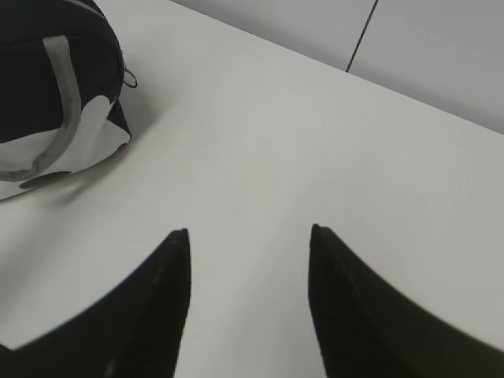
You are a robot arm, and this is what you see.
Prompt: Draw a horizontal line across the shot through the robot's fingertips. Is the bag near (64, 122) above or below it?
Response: above

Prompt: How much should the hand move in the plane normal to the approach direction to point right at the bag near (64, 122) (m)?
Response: left: 0.173, down: 0.036

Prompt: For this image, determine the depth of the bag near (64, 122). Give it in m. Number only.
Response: 0.373

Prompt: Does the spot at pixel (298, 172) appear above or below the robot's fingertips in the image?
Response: above

